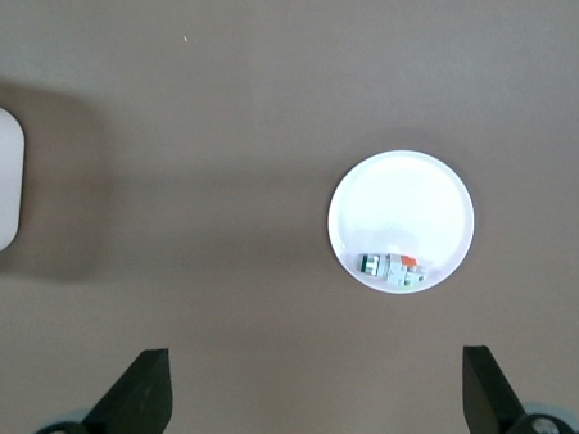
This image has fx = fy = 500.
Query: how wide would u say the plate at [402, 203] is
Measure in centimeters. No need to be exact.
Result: 18
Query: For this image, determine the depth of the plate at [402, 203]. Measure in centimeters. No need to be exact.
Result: 64
